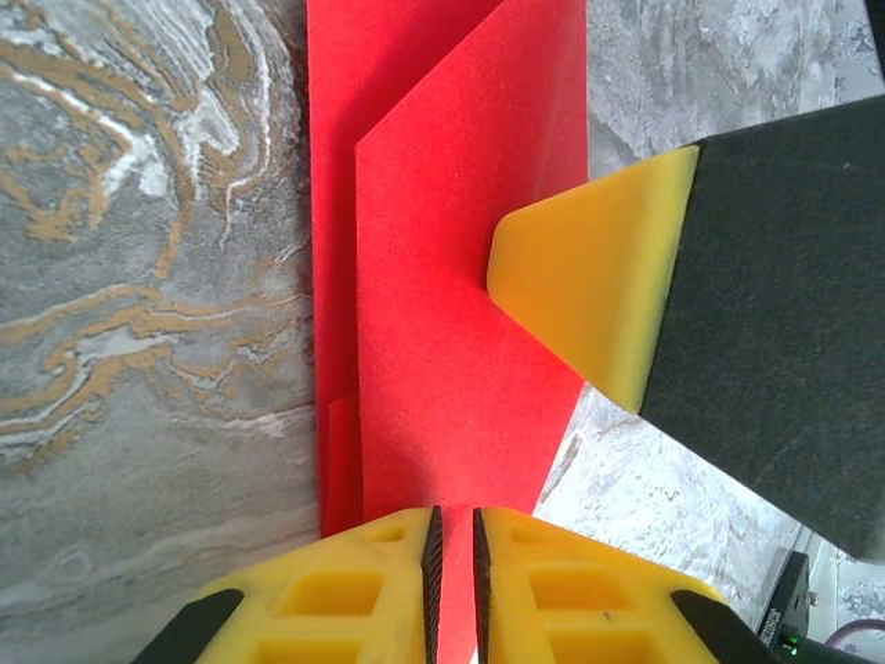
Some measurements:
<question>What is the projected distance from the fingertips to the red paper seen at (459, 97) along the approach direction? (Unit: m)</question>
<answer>roughly 0.049 metres</answer>
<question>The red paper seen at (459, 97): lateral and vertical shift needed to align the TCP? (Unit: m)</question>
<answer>right 0.000 metres, then up 0.067 metres</answer>
